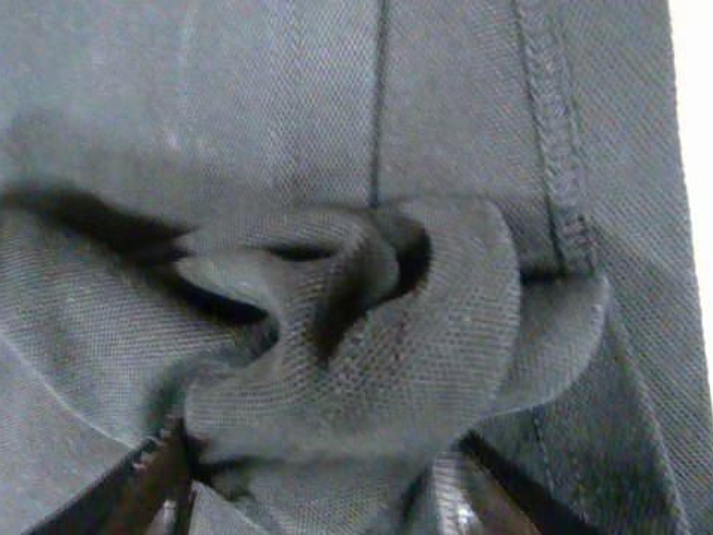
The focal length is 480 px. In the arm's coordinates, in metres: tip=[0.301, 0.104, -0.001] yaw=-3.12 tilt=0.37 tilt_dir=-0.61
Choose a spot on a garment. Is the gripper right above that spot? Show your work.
Garment: at (291, 222)
Where the gripper would land: (324, 442)
Gap right in the picture ≈ -0.007 m
Gap up in the picture ≈ 0.043 m
Picture right, in the arm's axes = (cos(yaw), sin(yaw)) = (cos(-3.12), sin(-3.12)) = (-1.000, -0.022)
Picture up, in the arm's axes = (-sin(yaw), cos(yaw)) = (0.022, -1.000)
Move = gap right × picture right + gap up × picture up = -0.007 × (-1.000, -0.022) + 0.043 × (0.022, -1.000) = (0.008, -0.043) m
New position = tip + move = (0.301, 0.104) + (0.008, -0.043) = (0.309, 0.061) m
Length of the move = √(0.008² + (-0.043)²) = 0.044 m
Lined up (within 0.02 m)? 0.044 ≥ 0.02, so no
